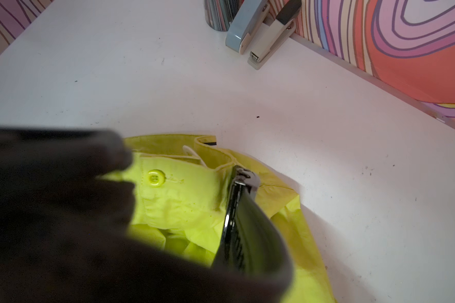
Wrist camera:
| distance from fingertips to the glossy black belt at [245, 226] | 3.0 centimetres. |
